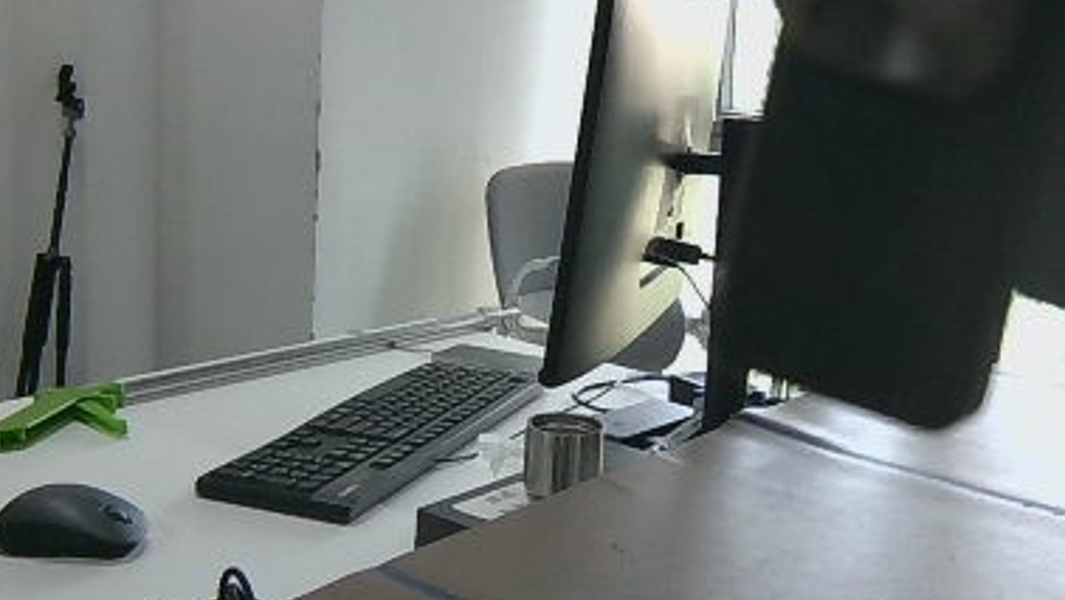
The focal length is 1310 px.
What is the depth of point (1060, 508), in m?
0.938
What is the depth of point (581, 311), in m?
1.016
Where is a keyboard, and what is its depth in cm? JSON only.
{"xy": [381, 438], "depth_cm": 121.0}
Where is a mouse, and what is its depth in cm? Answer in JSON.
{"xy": [54, 519], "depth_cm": 94.6}
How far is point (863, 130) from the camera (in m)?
0.153
